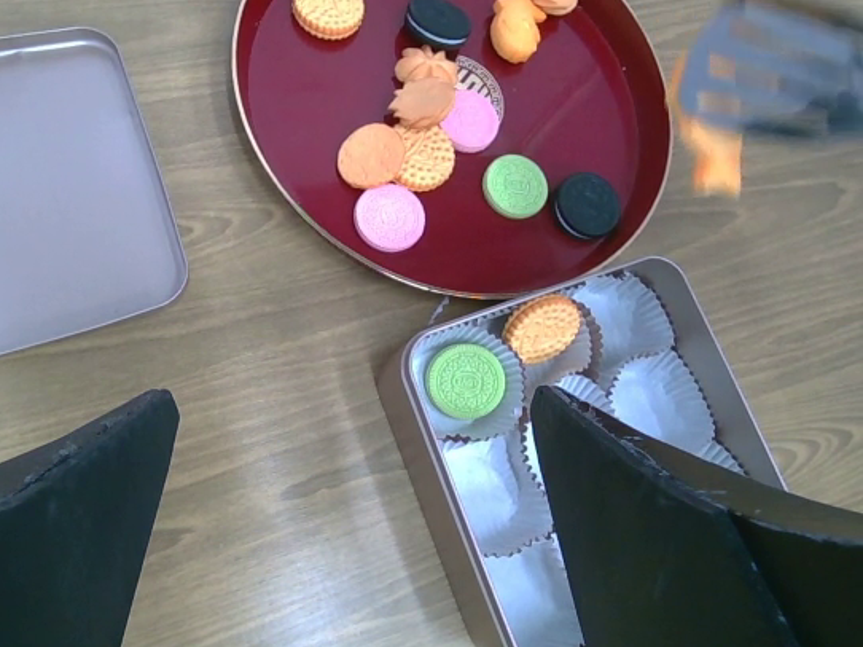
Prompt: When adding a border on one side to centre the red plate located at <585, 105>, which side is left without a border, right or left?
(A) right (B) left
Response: (B)

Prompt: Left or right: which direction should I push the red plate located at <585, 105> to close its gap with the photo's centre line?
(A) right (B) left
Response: (B)

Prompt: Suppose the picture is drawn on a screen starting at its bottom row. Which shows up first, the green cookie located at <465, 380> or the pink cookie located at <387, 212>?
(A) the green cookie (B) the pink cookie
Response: (A)

